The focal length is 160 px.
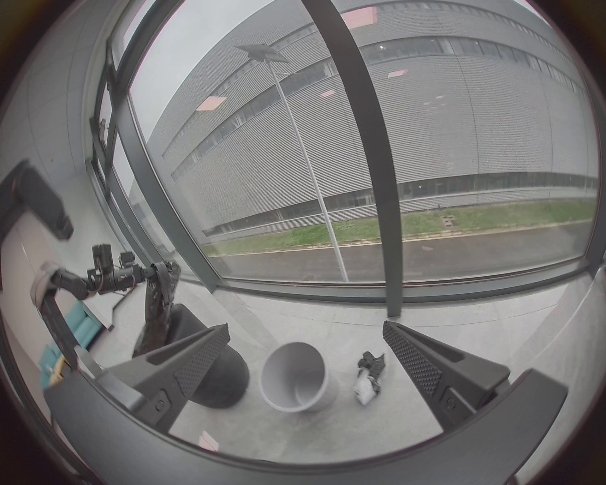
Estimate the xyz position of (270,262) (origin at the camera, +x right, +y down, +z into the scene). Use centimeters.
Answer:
(-19.0, 11.6, 96.9)

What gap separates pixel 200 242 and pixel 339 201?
111.0 cm

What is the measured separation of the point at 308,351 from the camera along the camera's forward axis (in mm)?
504

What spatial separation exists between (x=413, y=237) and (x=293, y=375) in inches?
27.94

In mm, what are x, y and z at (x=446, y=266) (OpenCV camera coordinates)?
(614, 95, 554)

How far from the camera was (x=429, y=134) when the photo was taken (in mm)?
350

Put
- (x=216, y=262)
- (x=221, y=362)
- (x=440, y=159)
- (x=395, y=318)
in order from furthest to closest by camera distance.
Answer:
1. (x=216, y=262)
2. (x=395, y=318)
3. (x=221, y=362)
4. (x=440, y=159)

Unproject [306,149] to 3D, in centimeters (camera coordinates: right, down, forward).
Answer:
(1.5, -33.1, 52.5)

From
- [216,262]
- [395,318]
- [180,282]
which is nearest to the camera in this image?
[395,318]

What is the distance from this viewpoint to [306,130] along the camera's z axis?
487 mm

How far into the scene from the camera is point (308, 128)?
0.481 metres

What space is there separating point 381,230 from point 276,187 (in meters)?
0.450

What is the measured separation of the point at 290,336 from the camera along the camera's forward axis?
0.759 m

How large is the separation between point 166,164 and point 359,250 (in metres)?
1.292

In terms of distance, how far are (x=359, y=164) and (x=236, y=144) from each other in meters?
0.512

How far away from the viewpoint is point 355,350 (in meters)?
0.591

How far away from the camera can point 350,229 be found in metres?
0.643

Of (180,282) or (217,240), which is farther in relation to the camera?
(180,282)

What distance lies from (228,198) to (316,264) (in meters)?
0.578

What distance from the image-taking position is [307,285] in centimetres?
96.1

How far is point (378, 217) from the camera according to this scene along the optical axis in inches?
16.99

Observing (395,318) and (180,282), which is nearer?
(395,318)

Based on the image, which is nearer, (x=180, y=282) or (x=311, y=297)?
(x=311, y=297)
